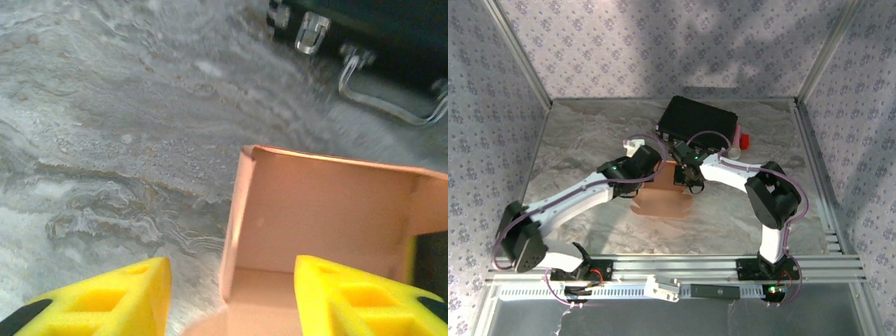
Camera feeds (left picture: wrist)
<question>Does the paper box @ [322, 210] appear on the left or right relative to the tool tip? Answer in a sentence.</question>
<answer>The lateral correction needed for the paper box @ [322, 210] is to the right.</answer>
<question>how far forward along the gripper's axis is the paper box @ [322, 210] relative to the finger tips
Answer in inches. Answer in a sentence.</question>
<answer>Counting only the direction the gripper points, the paper box @ [322, 210] is ahead of the jaw tips by 4.8 in.</answer>
